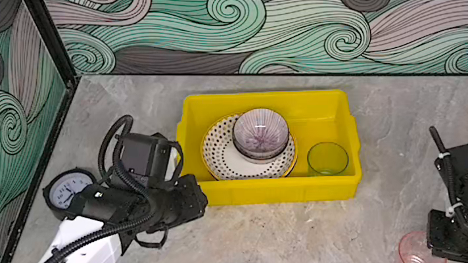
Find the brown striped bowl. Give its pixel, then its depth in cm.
(258, 133), 102.5 cm
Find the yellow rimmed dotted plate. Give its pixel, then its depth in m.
(221, 158), 1.027 m
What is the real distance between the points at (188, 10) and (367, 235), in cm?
64.7
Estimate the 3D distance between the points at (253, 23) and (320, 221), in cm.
49.9
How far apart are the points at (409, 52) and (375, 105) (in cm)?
17.7
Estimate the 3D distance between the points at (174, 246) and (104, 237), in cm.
43.8
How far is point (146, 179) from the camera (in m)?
0.612
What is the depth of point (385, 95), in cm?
119.5
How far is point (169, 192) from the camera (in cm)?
69.8
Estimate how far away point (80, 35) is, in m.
1.182
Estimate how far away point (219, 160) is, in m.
1.024
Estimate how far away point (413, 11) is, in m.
1.136
